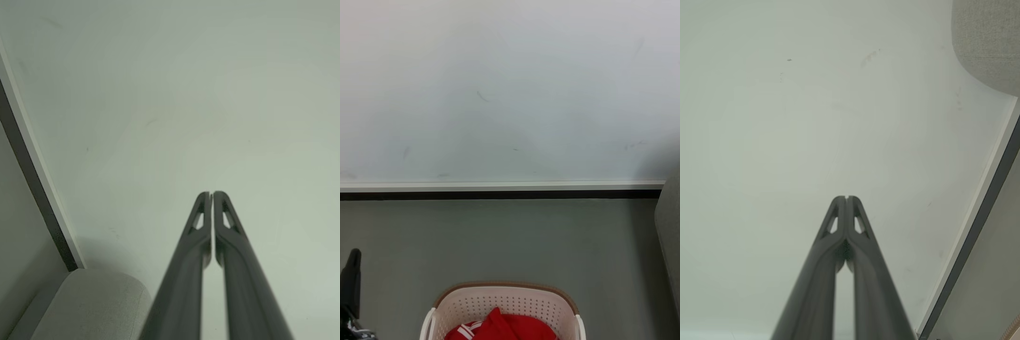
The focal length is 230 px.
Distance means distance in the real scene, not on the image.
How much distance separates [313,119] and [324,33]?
7.14 inches

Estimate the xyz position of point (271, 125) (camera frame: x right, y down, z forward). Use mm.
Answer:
(247, -110, 538)

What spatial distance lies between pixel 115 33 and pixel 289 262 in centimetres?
84.5

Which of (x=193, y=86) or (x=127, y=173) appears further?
(x=127, y=173)

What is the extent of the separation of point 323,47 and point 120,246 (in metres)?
0.801

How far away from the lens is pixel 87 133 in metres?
0.621

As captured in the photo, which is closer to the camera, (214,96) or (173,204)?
(214,96)

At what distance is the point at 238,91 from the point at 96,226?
58.9 cm

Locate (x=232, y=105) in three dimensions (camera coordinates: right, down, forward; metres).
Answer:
(0.146, -0.152, 0.532)

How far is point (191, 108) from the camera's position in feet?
1.810

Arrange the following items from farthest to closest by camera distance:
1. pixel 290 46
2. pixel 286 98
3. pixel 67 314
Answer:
1. pixel 67 314
2. pixel 286 98
3. pixel 290 46

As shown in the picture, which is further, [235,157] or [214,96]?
[235,157]

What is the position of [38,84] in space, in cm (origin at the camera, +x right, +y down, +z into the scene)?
(-30.0, -19.6, 57.9)

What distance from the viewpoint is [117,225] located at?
0.761 m

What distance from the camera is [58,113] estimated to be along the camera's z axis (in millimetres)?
606

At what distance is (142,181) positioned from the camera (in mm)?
669

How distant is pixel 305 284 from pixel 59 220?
35.41 inches

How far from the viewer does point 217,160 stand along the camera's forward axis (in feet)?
1.981

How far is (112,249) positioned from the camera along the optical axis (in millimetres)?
822

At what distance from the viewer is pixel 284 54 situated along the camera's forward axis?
0.465m

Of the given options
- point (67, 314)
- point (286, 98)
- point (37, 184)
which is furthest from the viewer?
point (37, 184)

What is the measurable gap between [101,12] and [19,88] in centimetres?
26.4

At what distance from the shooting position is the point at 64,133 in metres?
0.632
